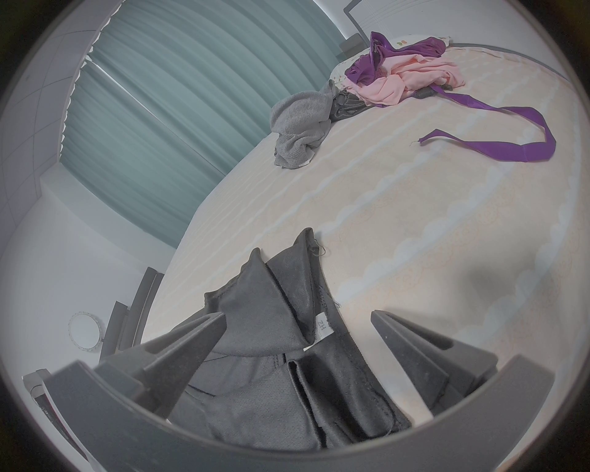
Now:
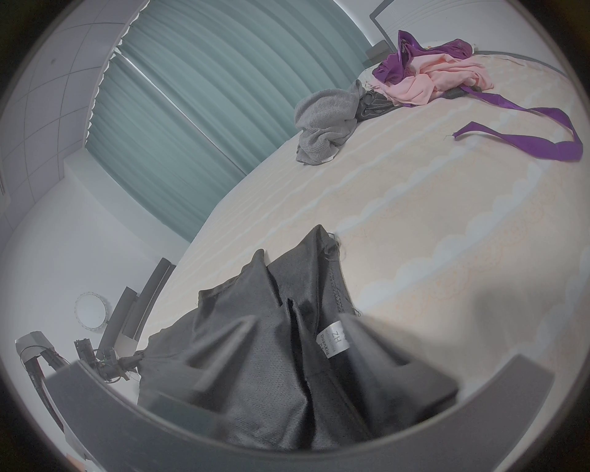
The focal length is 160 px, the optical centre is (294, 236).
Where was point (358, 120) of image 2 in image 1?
[332, 120]
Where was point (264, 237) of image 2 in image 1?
[251, 243]
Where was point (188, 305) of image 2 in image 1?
[187, 311]
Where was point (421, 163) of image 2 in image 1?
[387, 170]
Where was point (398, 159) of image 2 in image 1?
[367, 166]
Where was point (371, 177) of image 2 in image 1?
[343, 183]
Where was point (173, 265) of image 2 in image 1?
[161, 274]
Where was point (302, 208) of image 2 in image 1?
[284, 214]
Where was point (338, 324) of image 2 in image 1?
[323, 314]
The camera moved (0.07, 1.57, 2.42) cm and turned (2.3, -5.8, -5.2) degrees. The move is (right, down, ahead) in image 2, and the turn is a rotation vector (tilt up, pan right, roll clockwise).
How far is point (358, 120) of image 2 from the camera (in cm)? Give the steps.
Match in image 1: (332, 120)
Lens distortion: too large to triangulate
Estimated depth ≈ 33.1 cm
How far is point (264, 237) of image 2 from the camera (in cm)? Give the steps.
Match in image 1: (251, 243)
Lens distortion: small
With the camera's turn undone = (251, 243) rotated by (-2.3, 5.8, 5.2) degrees = (267, 246)
Disparity in y = 246 - 237 = 9 px, too small to triangulate
Estimated depth ≈ 25.3 cm
